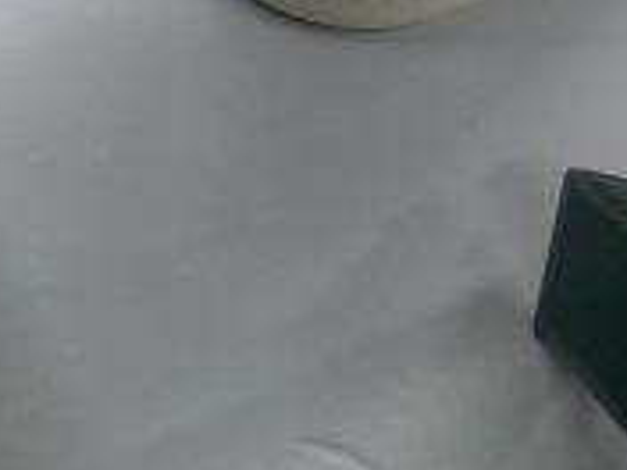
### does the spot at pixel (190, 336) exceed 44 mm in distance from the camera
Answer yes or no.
Yes.

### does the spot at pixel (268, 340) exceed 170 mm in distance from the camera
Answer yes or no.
No.

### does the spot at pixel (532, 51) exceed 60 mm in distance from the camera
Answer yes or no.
Yes.

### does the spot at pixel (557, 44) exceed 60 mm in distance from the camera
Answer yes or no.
Yes.

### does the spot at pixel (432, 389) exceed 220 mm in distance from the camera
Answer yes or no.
No.

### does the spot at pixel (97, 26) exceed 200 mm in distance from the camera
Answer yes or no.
No.

